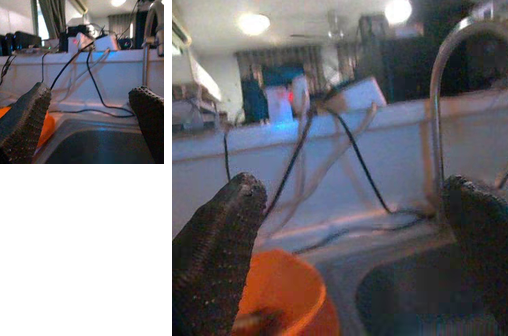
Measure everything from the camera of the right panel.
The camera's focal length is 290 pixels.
Query: camera to the tap @ x=438, y=119 distance pls
Answer in a sentence.
Result: The tap @ x=438, y=119 lies at roughly 50.2 cm from the camera.
Query: From where this photo was taken, how far away is the orange bowl @ x=278, y=294? Answer in a sentence.
Result: From the viewpoint of this photo, the orange bowl @ x=278, y=294 is 35.5 cm away.
Query: Which is nearest the camera out of point x=325, y=90 and point x=349, y=286? Answer in a sentence.
Result: Out of point x=325, y=90 and point x=349, y=286, closest to the camera is point x=349, y=286.
